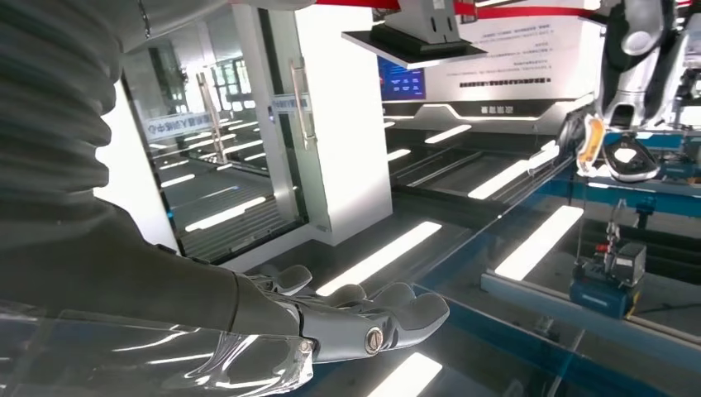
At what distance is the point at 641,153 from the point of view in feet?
5.485

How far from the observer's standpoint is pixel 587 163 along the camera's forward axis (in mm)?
1777
